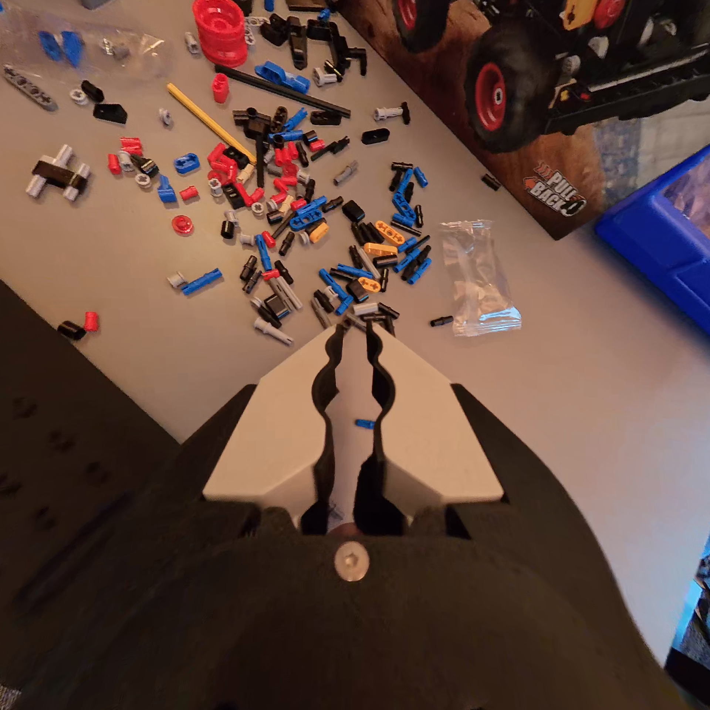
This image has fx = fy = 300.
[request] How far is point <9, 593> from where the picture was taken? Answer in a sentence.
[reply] It's 119 mm away.
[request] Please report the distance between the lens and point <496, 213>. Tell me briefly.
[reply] 241 mm or so.
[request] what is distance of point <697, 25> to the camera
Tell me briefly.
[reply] Maybe 138 mm.
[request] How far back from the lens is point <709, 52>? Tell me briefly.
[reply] Maybe 140 mm.
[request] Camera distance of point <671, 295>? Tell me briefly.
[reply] Maybe 251 mm.
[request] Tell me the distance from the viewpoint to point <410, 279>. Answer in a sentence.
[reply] The camera is 207 mm from point <410, 279>.
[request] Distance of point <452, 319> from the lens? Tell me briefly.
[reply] Approximately 208 mm.
